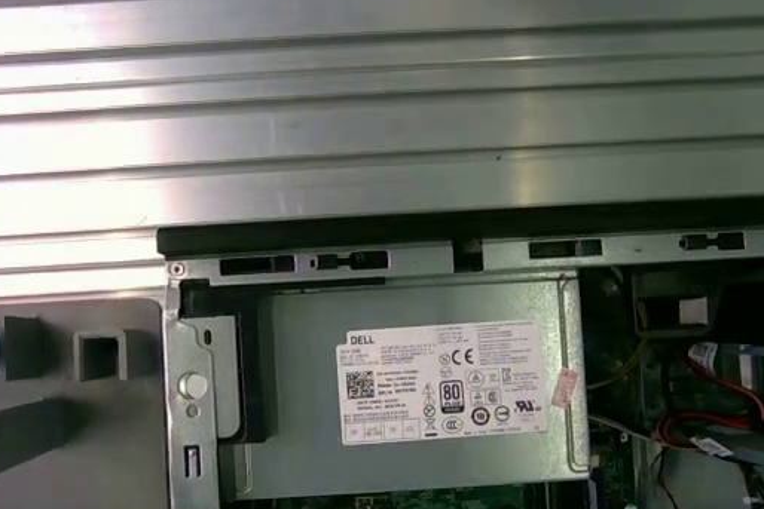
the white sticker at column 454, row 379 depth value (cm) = 22
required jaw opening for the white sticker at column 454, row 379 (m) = 0.04
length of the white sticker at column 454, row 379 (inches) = 3
